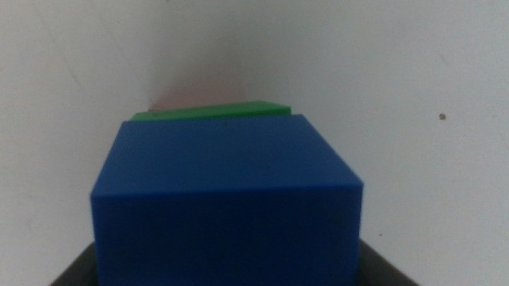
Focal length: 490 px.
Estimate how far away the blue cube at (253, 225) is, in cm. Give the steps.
Actual span ≈ 5.7 cm
Endpoints: (93, 225), (359, 225)
Span in the image = 359 - 93 = 266 px
Distance from the camera = focal length × actual span / span in the image = 490 × 5.7 / 266 = 10.5 cm
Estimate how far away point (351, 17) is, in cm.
23.9
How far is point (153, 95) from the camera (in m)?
0.236
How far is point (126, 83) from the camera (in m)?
0.234
